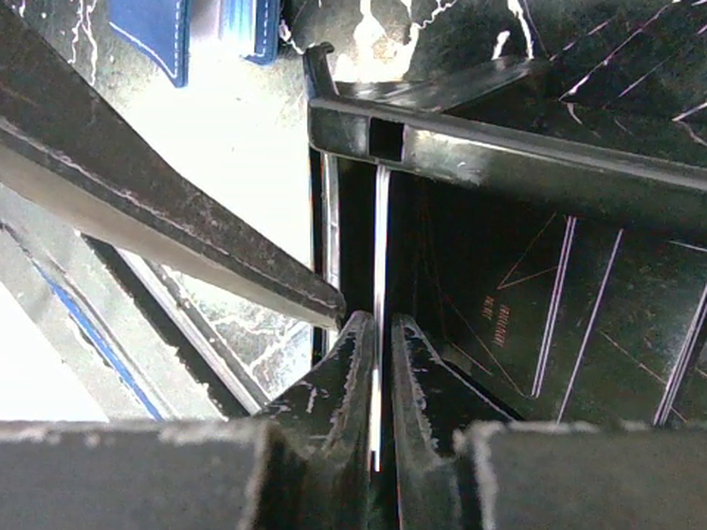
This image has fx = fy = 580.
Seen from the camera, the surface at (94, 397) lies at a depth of 39.9 cm.
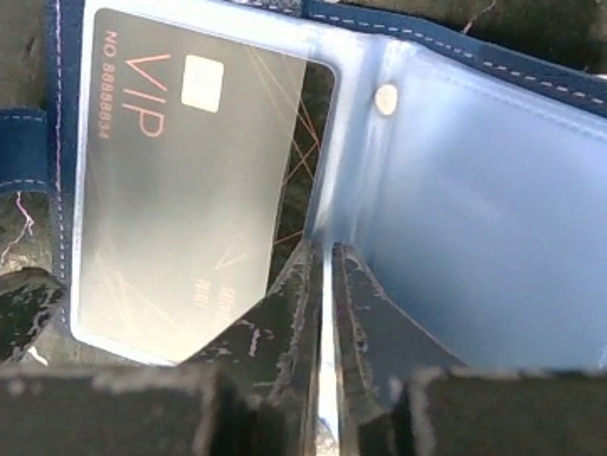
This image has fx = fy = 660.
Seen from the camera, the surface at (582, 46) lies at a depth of 12.5 cm.
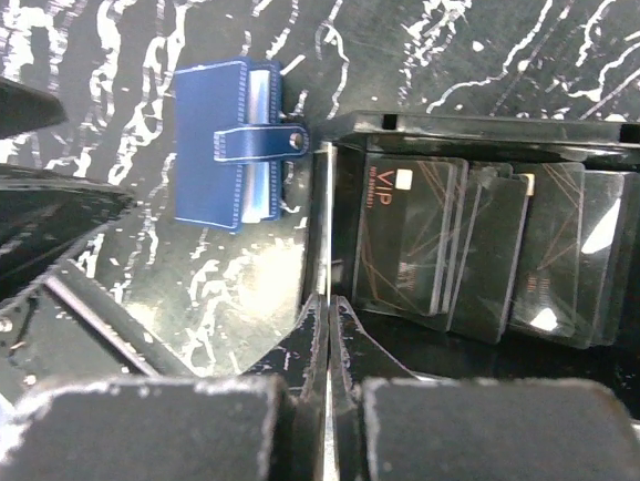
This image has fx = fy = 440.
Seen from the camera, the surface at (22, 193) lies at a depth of 16.9 cm.
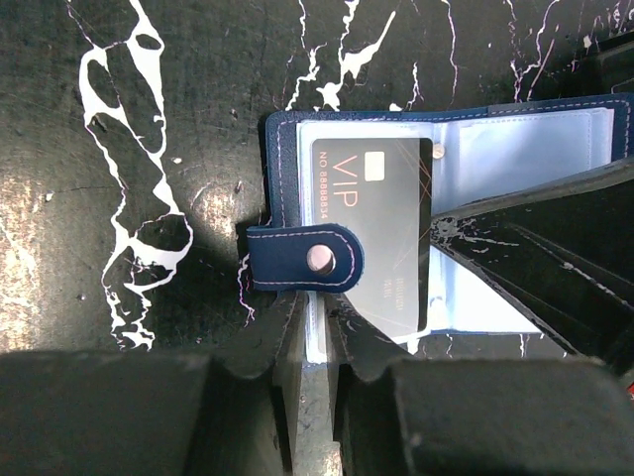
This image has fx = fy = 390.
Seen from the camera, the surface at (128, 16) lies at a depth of 11.9 cm.
